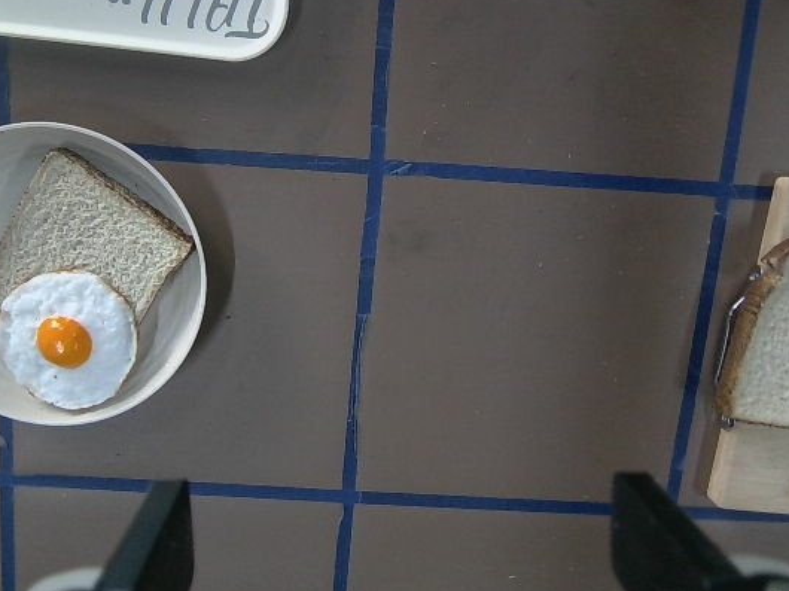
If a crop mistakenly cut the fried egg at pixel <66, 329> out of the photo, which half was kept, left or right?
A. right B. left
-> A. right
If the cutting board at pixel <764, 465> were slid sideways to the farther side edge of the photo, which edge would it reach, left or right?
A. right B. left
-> B. left
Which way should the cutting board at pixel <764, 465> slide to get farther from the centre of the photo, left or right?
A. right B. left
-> A. right
